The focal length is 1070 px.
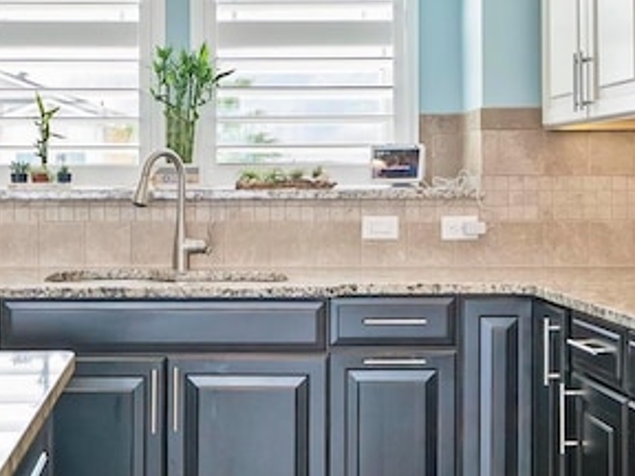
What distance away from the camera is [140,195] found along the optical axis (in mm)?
3503

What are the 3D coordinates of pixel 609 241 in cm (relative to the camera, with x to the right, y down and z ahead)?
(101, 1, 388)

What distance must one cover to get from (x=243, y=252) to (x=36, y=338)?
3.05 feet

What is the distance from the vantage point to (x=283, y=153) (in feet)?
13.0

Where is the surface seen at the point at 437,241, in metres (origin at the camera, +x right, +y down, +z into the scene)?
(0.42, 0.01, 3.84)

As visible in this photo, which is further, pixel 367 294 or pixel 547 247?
pixel 547 247

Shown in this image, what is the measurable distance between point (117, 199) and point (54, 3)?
0.80 meters

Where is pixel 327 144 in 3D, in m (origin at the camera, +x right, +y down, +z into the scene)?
(0.03, -0.35, 4.00)

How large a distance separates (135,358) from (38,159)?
1083 mm

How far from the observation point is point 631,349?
8.33 ft

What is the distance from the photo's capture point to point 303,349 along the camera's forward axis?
320cm

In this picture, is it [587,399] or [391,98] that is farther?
[391,98]

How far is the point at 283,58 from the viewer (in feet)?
13.0

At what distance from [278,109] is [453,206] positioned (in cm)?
73

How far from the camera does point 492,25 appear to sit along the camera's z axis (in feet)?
12.3

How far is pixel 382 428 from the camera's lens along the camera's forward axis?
3240mm

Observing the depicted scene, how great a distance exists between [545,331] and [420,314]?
36 centimetres

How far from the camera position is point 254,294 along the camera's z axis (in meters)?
3.15

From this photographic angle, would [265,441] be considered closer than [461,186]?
Yes

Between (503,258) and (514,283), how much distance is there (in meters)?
0.55

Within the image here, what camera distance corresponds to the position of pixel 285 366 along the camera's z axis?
318cm
